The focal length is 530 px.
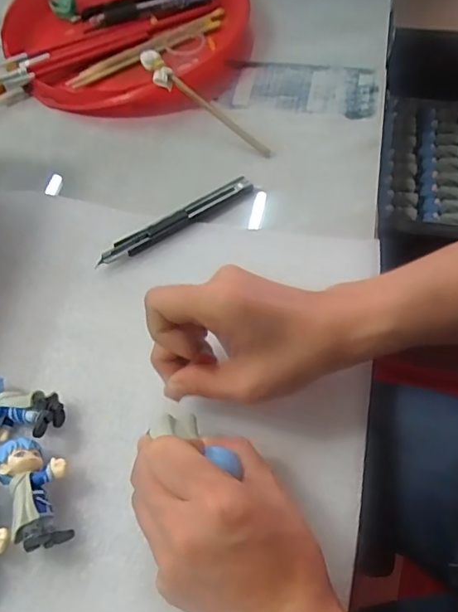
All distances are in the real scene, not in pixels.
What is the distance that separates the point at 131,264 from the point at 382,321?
191 mm

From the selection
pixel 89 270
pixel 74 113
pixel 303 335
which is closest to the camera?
pixel 303 335

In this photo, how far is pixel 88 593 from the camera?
0.885 ft

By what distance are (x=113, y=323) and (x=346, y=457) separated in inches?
6.99

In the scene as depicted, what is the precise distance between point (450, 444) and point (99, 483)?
0.342 meters

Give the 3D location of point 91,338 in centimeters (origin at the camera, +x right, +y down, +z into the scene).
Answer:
(-9.4, 2.3, 35.9)

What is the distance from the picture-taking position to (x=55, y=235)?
0.408 metres

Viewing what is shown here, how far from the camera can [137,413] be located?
325 millimetres

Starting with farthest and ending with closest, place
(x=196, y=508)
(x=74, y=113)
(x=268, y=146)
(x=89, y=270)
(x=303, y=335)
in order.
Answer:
(x=74, y=113) > (x=268, y=146) > (x=89, y=270) > (x=303, y=335) > (x=196, y=508)

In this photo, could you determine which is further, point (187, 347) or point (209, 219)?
point (209, 219)

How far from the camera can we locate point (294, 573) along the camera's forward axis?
0.739ft

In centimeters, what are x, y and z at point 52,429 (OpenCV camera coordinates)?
(-10.9, 7.7, 32.2)

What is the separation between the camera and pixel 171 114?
490 millimetres

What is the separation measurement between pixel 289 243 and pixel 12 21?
391 millimetres

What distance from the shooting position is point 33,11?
0.575 meters

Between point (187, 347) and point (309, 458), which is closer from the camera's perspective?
point (187, 347)

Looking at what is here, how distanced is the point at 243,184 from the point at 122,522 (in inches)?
10.58

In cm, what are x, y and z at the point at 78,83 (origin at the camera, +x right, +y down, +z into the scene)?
(-14.9, -21.9, 52.2)

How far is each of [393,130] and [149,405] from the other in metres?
0.683

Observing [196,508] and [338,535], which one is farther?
[338,535]

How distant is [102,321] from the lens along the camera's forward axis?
1.204 ft

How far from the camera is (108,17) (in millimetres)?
563

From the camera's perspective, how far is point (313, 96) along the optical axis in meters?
0.498
